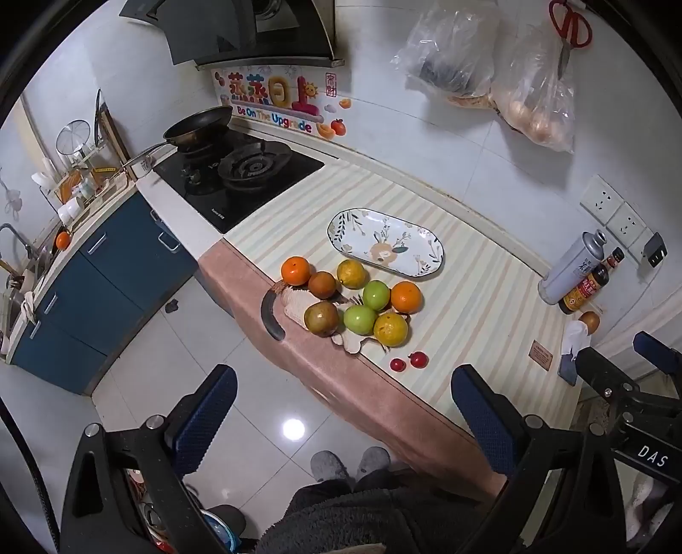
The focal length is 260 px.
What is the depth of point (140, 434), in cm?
5.7
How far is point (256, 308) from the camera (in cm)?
53.4
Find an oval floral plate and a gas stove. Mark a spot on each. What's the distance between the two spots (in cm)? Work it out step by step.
Oval floral plate: at (401, 247), depth ~ 61.0 cm
Gas stove: at (190, 171), depth ~ 75.2 cm
Difference across the image ~ 75.5 cm
Depth difference = 75.2 - 61.0 = 14.2 cm
Distance = sqrt(difference across the image**2 + depth difference**2) = sqrt(75.5**2 + 14.2**2) = 76.8 cm
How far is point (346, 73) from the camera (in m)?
0.55
